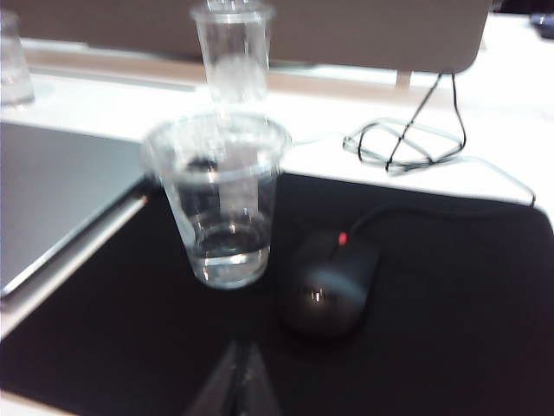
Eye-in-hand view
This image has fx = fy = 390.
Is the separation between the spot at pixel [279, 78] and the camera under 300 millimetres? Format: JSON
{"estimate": false}
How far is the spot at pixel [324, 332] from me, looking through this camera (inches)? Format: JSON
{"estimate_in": 9.4}
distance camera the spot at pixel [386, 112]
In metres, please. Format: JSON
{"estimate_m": 0.563}
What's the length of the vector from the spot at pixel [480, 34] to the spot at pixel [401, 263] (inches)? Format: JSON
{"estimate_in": 17.6}
